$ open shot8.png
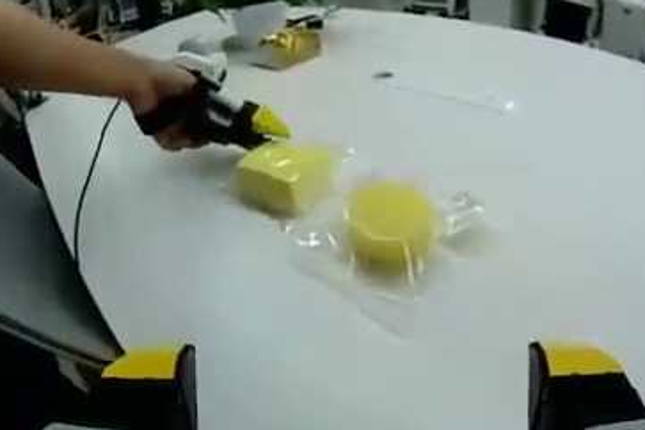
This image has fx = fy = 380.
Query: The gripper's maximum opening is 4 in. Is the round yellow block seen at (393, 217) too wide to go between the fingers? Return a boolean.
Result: False
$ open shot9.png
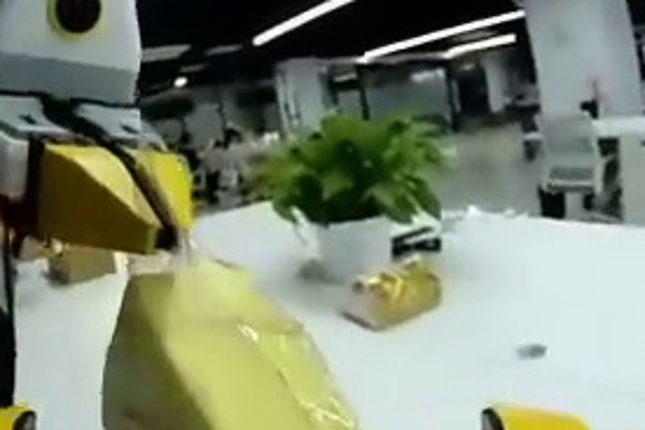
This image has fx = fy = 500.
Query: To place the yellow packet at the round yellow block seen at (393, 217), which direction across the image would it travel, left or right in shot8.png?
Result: Right.
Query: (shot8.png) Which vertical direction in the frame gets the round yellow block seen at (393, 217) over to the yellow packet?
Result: Up.
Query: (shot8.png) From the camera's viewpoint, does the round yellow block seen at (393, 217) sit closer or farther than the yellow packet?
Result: Closer.
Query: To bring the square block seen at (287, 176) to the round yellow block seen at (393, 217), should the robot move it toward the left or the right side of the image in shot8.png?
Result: Right.
